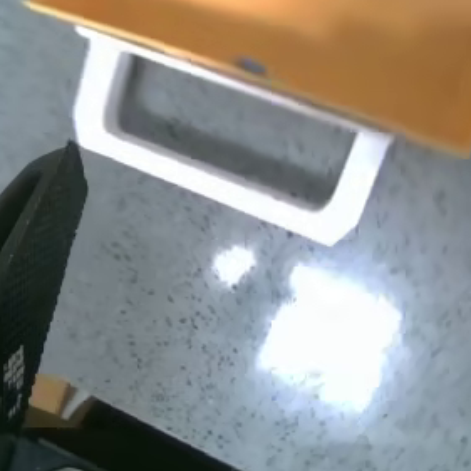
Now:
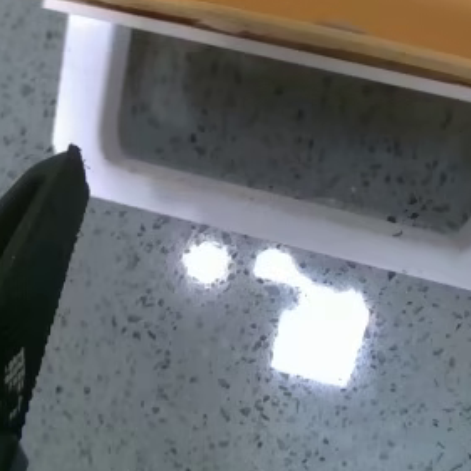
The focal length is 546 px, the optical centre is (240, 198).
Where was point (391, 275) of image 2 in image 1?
[289, 237]
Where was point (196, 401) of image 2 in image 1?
[150, 309]
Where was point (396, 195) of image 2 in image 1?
[296, 181]
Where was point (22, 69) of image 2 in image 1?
[67, 68]
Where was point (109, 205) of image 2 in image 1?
[110, 165]
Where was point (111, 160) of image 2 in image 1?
[108, 131]
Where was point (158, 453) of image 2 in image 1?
[120, 343]
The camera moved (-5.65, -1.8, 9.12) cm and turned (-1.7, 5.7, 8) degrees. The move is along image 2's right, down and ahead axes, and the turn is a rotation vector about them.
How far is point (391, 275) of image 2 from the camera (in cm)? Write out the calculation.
Match in image 1: (289, 237)
Lens distortion: small
With the camera's turn undone = (289, 237) rotated by (1.7, -5.7, -8) degrees = (238, 217)
Parallax in x = 238 - 391 = -153 px
Pixels from centre = 238 - 240 = -2 px
Depth = (focal length · move right - pixels from centre · move ahead) / parallax = (546 · (-5.65) - (-2) · 9.12) / (-153) = (-3084.9 - (-18.24)) / (-153) = -3066.66 / (-153) = 20.0 cm
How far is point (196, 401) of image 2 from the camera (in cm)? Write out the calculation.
Match in image 1: (150, 309)
Lens distortion: small
With the camera's turn undone = (150, 309) rotated by (1.7, -5.7, -8) degrees = (110, 310)
Parallax in y = 310 - 401 = -91 px
Pixels from centre = 310 - 198 = 112 px
Depth = (focal length · move down - pixels from centre · move ahead) / parallax = (546 · (-1.8) - 112 · 9.12) / (-91) = (-982.8 - 1021.44) / (-91) = -2004.24 / (-91) = 22.0 cm
